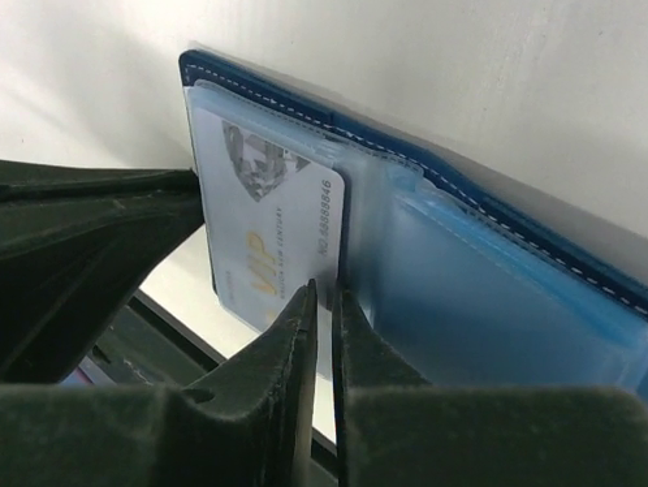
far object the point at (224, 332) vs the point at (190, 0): The point at (224, 332).
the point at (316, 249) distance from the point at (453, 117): 5 centimetres.
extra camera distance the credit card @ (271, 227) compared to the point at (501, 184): 4 centimetres.
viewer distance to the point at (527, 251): 10 centimetres.
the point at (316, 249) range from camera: 14 centimetres.
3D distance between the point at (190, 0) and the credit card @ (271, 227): 7 centimetres.
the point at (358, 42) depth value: 11 centimetres.
